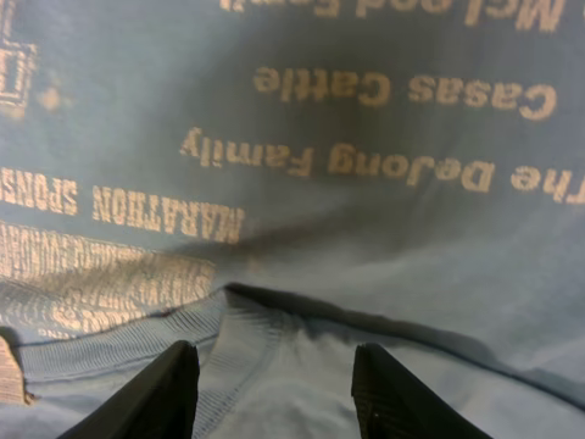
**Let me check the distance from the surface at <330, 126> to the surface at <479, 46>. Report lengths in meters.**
It comes to 0.041 m.

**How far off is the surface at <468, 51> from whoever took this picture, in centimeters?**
Its depth is about 9.9 cm.

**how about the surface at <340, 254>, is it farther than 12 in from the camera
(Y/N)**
N

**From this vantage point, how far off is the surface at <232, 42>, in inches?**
Maybe 4.1 in.

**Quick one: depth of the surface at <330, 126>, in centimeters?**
The depth is 11.0 cm.

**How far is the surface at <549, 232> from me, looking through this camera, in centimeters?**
11.4 cm or so.

